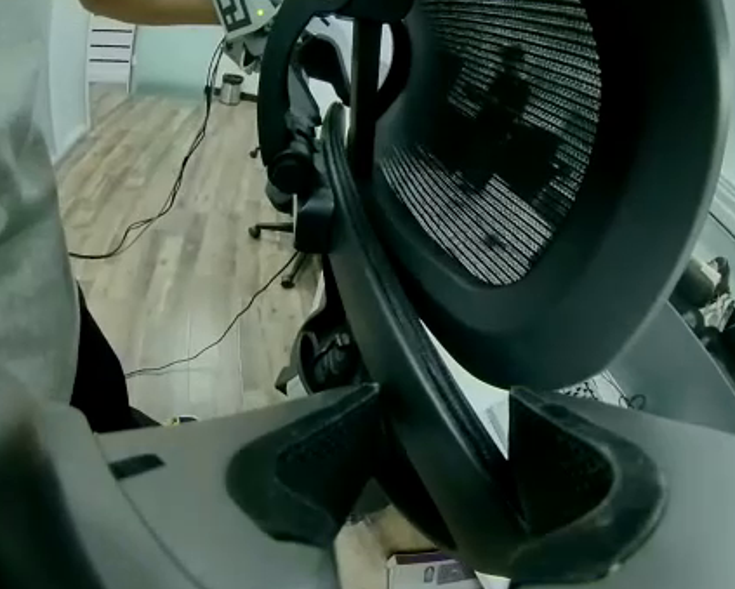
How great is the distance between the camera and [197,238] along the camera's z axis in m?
1.352

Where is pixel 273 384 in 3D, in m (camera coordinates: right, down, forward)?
(-0.379, 0.360, 1.058)

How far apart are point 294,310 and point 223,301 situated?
33.3 cm

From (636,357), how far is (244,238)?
178.2 centimetres

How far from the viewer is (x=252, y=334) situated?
1165 mm

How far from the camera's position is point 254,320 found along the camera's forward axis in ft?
3.967

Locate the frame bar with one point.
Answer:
[398,330]

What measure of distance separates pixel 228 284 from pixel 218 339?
0.980ft

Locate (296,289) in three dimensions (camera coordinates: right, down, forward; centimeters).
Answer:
(-37.1, -2.3, 139.8)

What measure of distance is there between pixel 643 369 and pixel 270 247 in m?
1.708

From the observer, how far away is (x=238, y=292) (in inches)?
49.74

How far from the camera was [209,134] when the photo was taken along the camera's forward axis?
1.975m

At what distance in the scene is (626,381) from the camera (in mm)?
474

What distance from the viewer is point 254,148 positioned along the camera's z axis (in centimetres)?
206.9

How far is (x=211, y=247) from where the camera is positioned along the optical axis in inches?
53.38
